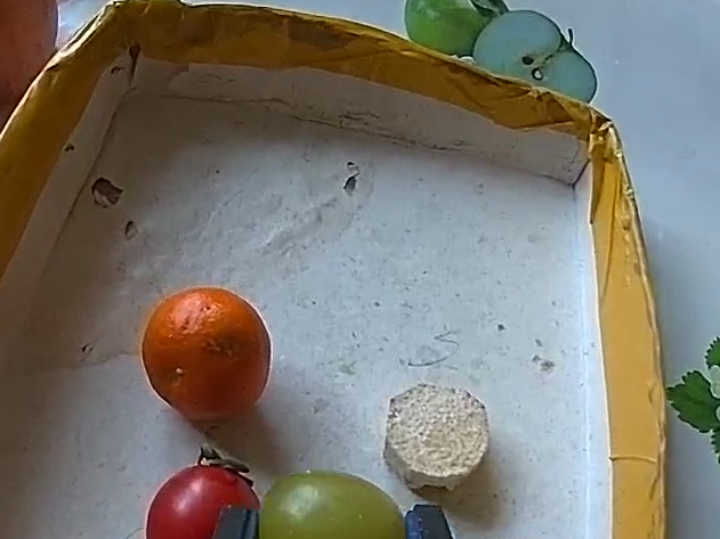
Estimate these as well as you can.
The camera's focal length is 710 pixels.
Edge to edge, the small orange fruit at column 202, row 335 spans 1.3 inches.
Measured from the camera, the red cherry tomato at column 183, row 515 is 6.3 inches away.
